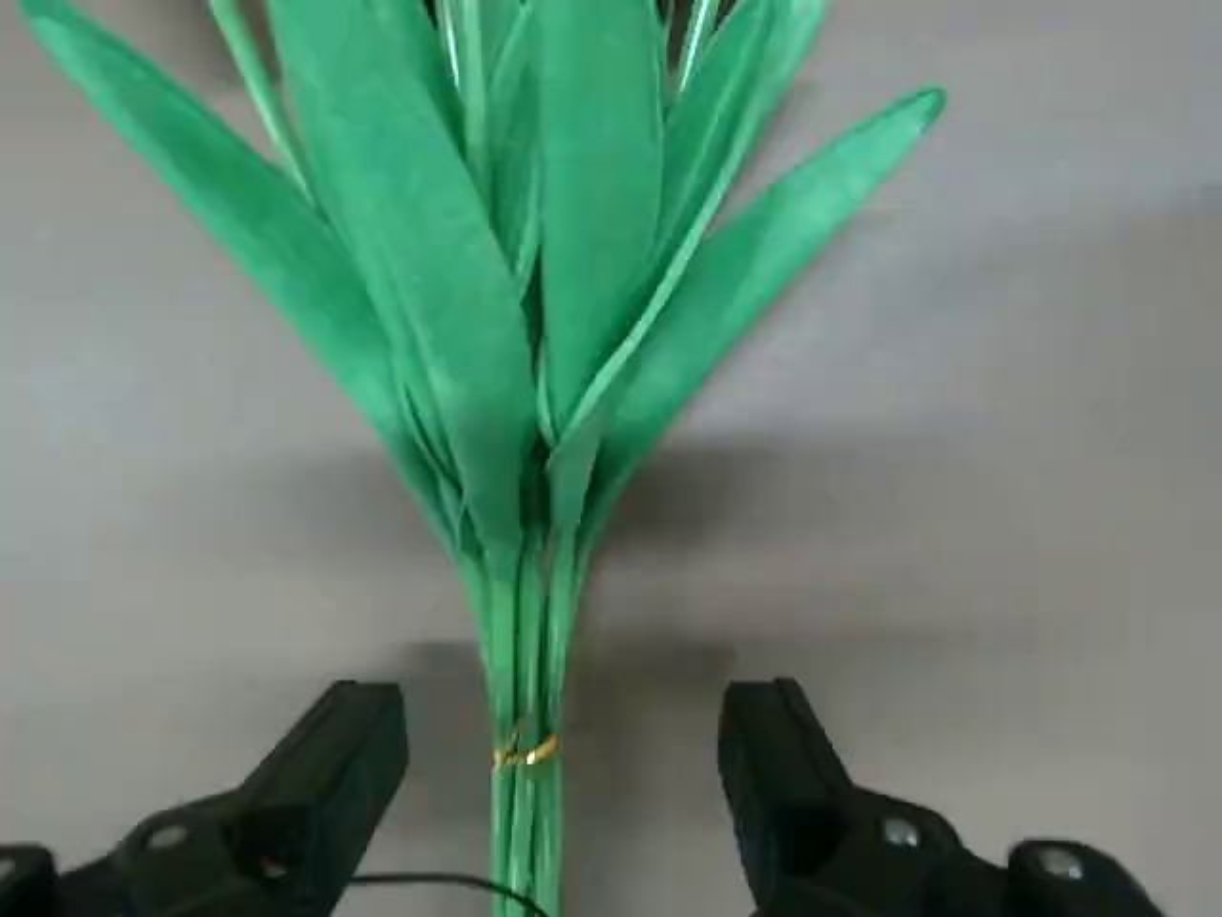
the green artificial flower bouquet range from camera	117 millimeters
